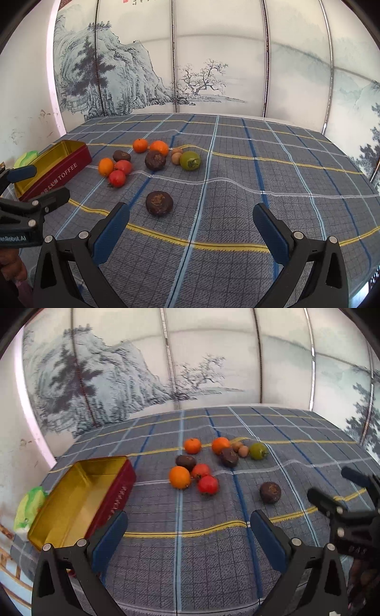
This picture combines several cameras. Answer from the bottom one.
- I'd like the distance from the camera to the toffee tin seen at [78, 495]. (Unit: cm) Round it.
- 27 centimetres
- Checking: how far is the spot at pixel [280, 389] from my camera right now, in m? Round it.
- 0.68 metres
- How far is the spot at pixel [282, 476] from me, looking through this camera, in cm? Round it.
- 24 centimetres
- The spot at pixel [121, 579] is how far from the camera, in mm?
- 134 millimetres
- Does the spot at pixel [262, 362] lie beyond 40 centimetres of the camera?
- yes
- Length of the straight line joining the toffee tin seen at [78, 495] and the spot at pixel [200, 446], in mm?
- 311 millimetres
